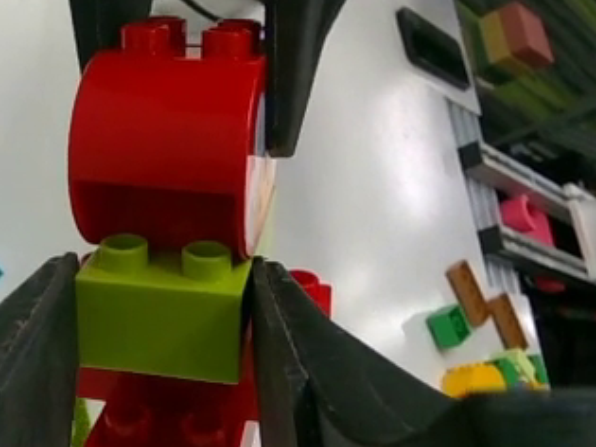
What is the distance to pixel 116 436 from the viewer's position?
15.0 centimetres

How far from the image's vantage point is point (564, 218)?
110.0cm

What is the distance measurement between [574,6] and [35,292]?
5.50m

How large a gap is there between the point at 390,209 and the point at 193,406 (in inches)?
23.36

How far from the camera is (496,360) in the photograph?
740 mm

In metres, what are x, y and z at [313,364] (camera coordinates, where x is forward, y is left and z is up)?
(0.094, -0.002, -0.017)

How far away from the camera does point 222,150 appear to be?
0.12 meters

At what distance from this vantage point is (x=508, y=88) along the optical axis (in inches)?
138.30

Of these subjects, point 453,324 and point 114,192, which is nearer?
point 114,192

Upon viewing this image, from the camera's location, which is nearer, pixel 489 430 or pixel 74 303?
pixel 489 430

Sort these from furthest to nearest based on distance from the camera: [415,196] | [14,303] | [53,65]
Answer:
[415,196] > [53,65] > [14,303]

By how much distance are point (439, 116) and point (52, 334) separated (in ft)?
2.73

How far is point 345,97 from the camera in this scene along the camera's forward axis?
0.73 metres

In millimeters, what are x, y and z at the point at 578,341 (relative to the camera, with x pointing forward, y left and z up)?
(1251, -438, -186)

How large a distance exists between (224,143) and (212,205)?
0.01 meters

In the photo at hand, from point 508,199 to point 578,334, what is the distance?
365 millimetres

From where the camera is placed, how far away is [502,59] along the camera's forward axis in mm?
2823

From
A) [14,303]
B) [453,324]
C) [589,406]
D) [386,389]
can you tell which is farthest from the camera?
[453,324]

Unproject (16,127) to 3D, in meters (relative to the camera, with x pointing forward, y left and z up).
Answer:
(0.412, 0.164, 0.055)

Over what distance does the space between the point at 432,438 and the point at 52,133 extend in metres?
0.42

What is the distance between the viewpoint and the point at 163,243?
14.1 centimetres

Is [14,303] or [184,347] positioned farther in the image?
[184,347]

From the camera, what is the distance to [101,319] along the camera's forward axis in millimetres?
134
